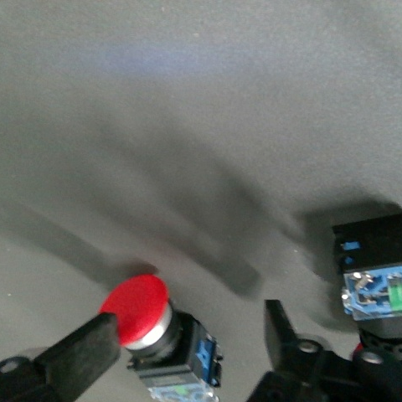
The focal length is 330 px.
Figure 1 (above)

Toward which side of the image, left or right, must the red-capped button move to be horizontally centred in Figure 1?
Right.

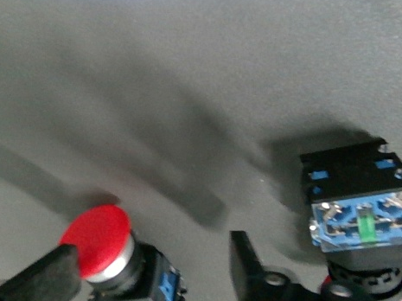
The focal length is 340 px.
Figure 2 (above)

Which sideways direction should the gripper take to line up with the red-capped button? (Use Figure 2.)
Left.

